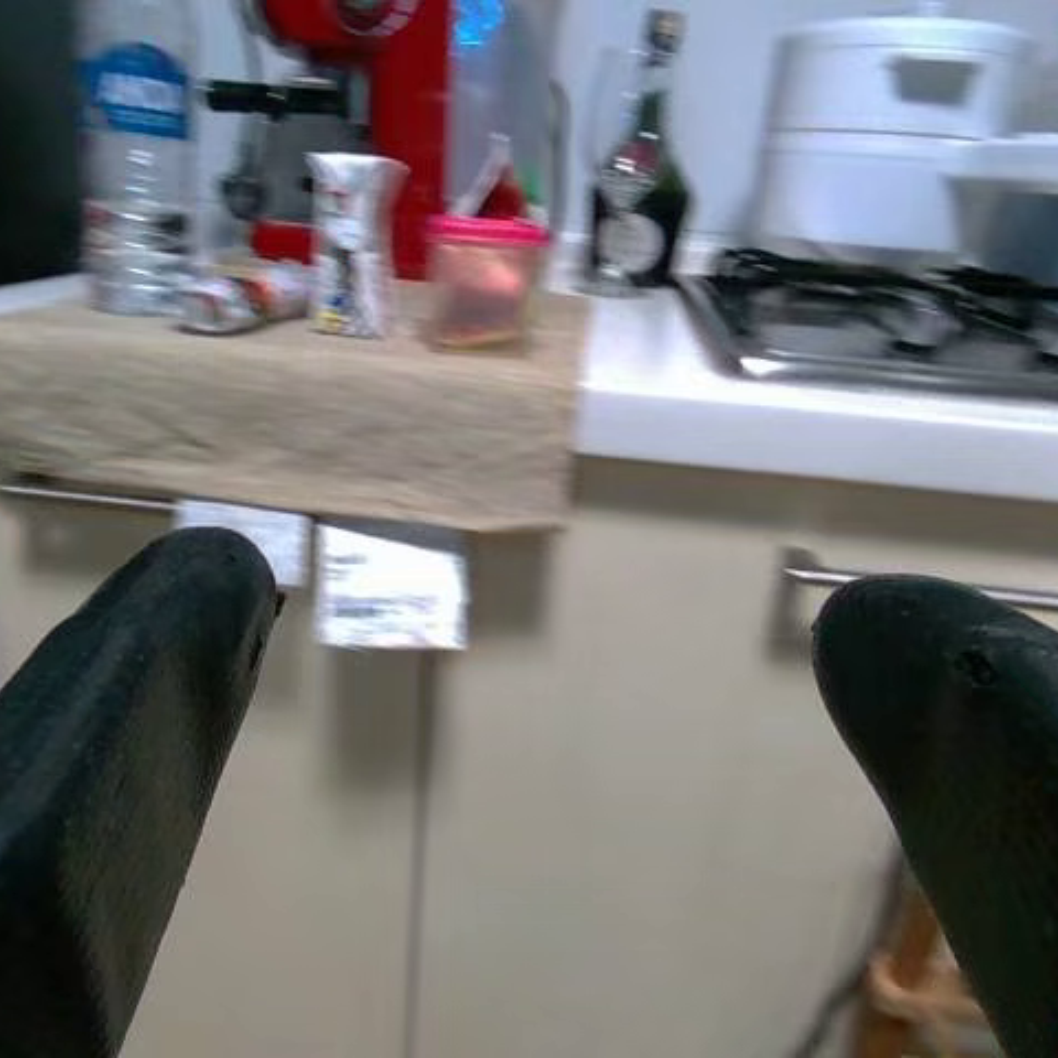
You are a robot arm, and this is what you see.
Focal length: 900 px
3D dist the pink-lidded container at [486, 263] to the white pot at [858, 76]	384 mm
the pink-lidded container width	54 mm
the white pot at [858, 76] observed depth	644 mm
